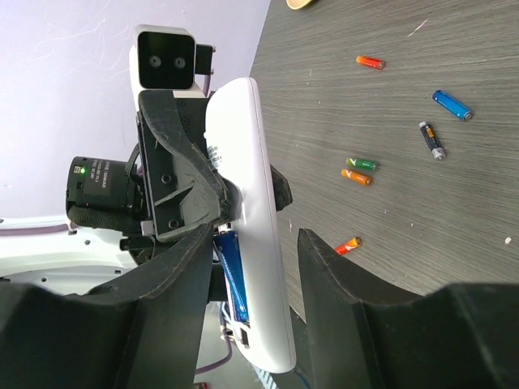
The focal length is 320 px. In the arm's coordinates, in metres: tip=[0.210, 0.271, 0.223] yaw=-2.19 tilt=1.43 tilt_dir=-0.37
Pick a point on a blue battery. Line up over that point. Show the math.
Blue battery: pixel (443, 99)
Spot straight below the gripper: (254, 232)
Error right in the picture ≈ 0.014 m
Error up in the picture ≈ 0.153 m
Picture right, in the arm's axes = (cos(yaw), sin(yaw)) = (cos(-2.19), sin(-2.19)) = (-0.580, -0.814)
Picture up, in the arm's axes = (-sin(yaw), cos(yaw)) = (0.814, -0.580)
Move = error right * picture right + error up * picture up = 0.014 * (-0.580, -0.814) + 0.153 * (0.814, -0.580) = (0.116, -0.100) m
Goal = tip + move = (0.210, 0.271) + (0.116, -0.100) = (0.326, 0.171) m
Distance to move = sqrt(0.116^2 + (-0.100)^2) = 0.153 m
Lined up to begin with (within 0.02 m)? 0.153 >= 0.02, so no
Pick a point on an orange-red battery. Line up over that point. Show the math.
Orange-red battery: pixel (362, 60)
Spot straight below the gripper: (254, 232)
Error right in the picture ≈ -0.058 m (measured parallel to the ground, though from here the point appears right of the landing spot)
Error up in the picture ≈ 0.262 m
Picture right, in the arm's axes = (cos(yaw), sin(yaw)) = (cos(-2.19), sin(-2.19)) = (-0.580, -0.814)
Picture up, in the arm's axes = (-sin(yaw), cos(yaw)) = (0.814, -0.580)
Move = error right * picture right + error up * picture up = -0.058 * (-0.580, -0.814) + 0.262 * (0.814, -0.580) = (0.247, -0.105) m
Goal = tip + move = (0.210, 0.271) + (0.247, -0.105) = (0.457, 0.166) m
Distance to move = sqrt(0.247^2 + (-0.105)^2) = 0.268 m
Lined up to begin with (within 0.02 m)? 0.268 >= 0.02, so no
